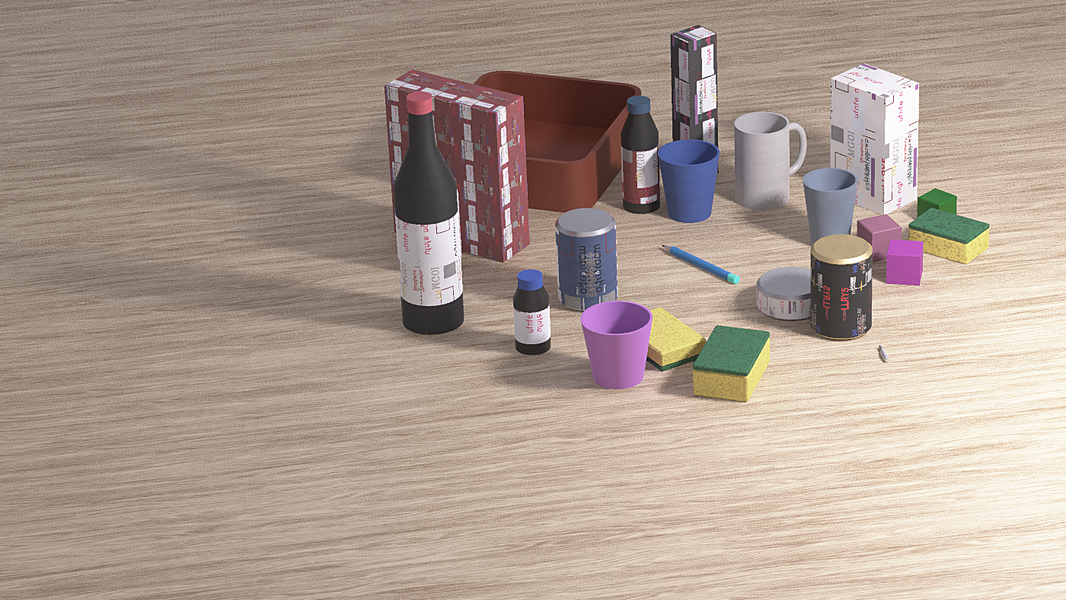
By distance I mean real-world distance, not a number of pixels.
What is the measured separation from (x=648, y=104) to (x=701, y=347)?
434 mm

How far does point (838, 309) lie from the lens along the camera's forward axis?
365.1 centimetres

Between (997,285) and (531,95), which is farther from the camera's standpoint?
(531,95)

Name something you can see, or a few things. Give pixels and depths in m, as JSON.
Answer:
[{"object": "box", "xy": [694, 84], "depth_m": 4.010}]

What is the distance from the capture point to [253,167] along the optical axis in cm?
417.3

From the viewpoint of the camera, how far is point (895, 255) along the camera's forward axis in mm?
3777

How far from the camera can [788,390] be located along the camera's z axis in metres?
3.57

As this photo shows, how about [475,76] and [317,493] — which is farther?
[475,76]

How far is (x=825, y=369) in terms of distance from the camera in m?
3.61

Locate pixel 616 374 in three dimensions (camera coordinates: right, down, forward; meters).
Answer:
(0.098, 0.087, 3.579)

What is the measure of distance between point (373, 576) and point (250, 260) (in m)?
0.78

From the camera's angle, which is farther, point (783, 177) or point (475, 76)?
point (475, 76)

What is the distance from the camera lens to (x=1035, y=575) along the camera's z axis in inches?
126.31

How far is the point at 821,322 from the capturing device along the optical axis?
367.0cm

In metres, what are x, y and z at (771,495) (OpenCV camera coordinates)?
(0.263, 0.215, 3.370)

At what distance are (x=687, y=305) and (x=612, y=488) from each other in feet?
1.43

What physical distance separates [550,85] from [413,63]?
312mm

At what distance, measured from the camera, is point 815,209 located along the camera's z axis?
3857 millimetres
